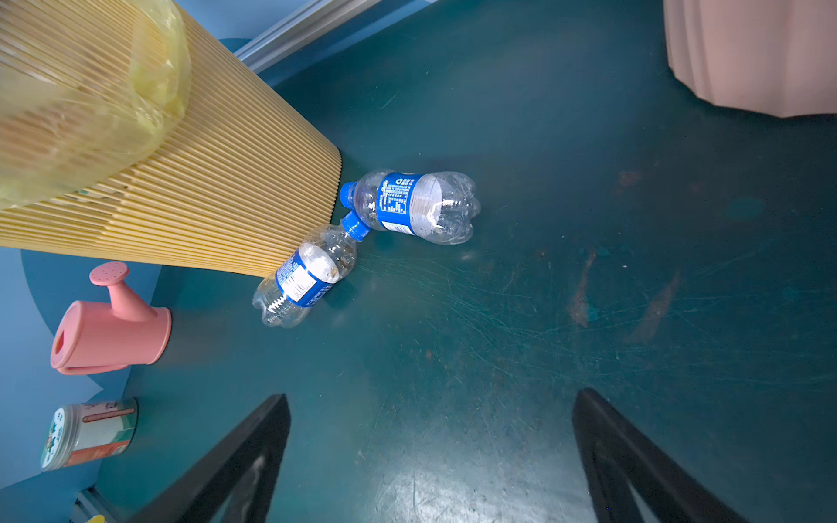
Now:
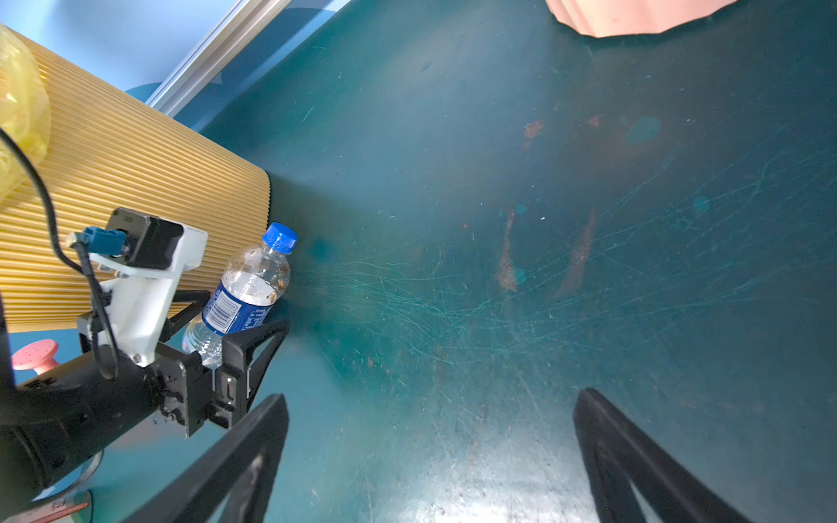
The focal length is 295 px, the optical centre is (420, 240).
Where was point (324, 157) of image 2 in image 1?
[401, 150]
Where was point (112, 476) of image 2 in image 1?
[159, 391]
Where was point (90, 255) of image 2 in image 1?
moved
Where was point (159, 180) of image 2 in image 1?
[260, 148]
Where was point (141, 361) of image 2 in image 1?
moved
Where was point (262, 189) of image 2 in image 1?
[334, 167]
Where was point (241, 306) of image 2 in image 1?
[315, 282]
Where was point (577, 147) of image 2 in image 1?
[672, 207]
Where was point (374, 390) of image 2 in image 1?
[430, 380]
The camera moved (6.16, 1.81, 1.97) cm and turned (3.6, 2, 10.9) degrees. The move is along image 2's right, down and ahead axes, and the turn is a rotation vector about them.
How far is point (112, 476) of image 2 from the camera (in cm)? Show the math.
Match in image 1: (159, 391)
Lens distortion: small, but non-square pixels can throw off triangulation
Depth by eye ≈ 44.3 cm
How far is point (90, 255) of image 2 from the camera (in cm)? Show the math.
Match in image 1: it moved, so can't triangulate
Depth by eye ≈ 17.9 cm
